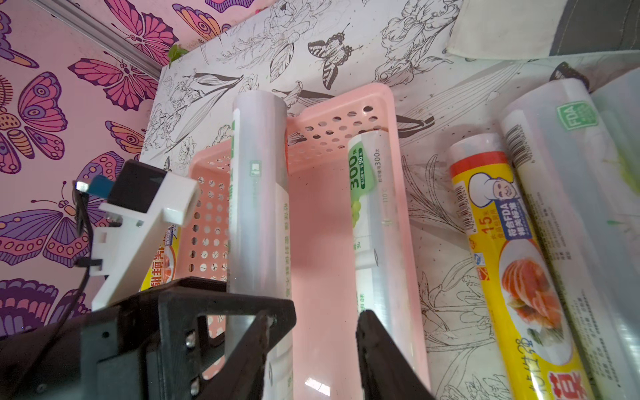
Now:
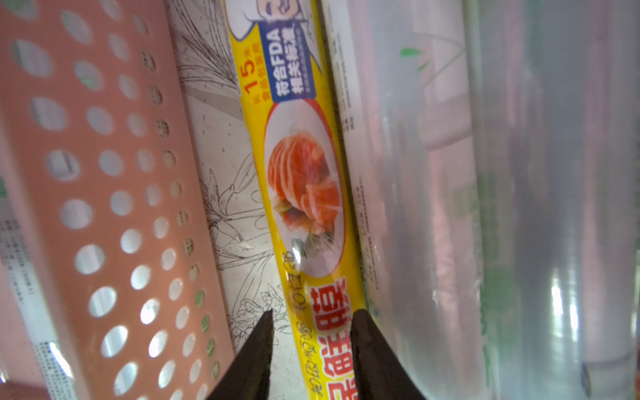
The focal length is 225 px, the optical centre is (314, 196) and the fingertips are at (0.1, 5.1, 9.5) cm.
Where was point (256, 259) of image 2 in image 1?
[460, 348]
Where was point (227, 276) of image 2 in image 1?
[432, 359]
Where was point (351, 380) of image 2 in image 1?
out of view
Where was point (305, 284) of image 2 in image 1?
[543, 368]
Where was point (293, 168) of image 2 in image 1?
[524, 279]
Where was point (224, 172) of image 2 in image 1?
[434, 274]
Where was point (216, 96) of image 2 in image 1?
[431, 226]
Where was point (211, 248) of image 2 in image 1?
[422, 331]
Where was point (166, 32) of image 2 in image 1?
[403, 192]
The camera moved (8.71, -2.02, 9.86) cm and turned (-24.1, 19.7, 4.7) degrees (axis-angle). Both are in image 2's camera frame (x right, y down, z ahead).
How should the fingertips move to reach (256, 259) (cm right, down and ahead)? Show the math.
Same point in image 1: (460, 348)
Lens distortion: small
With the camera's turn undone = (460, 348) rotated by (24.1, -19.7, -4.7) degrees = (360, 218)
Shift in x = 360 - 256 = 104 px
Pixels from centre = 360 - 314 = 46 px
Depth = (focal length × move right - pixels from centre × move ahead) / shift = (225 × 8.71 - 46 × 9.86) / 104 = (1959.75 - 453.56) / 104 = 1506.19 / 104 = 14.5 cm
Right of the camera ≈ -3.8 cm
Down from the camera ≈ 3.8 cm
Offset = (right, down, depth) - fingertips = (-3.8, 3.8, 14.5) - (0.1, 5.1, 9.5) = (-3.9, -1.3, 5.0) cm
Would closing now pinch that exact spot? no
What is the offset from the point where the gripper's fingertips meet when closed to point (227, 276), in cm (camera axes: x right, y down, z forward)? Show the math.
Same point in image 1: (432, 359)
Lens distortion: small
With the camera's turn undone = (432, 359) rotated by (24.1, -19.7, -4.7) degrees = (340, 229)
Shift in x = 340 - 227 = 113 px
Pixels from centre = 340 - 314 = 26 px
Depth = (focal length × move right - pixels from centre × move ahead) / shift = (225 × 8.71 - 26 × 9.86) / 113 = (1959.75 - 256.36) / 113 = 1703.39 / 113 = 15.1 cm
Right of the camera ≈ -5.8 cm
Down from the camera ≈ 5.0 cm
Offset = (right, down, depth) - fingertips = (-5.8, 5.0, 15.1) - (0.1, 5.1, 9.5) = (-5.9, -0.1, 5.6) cm
Would closing now pinch that exact spot? no
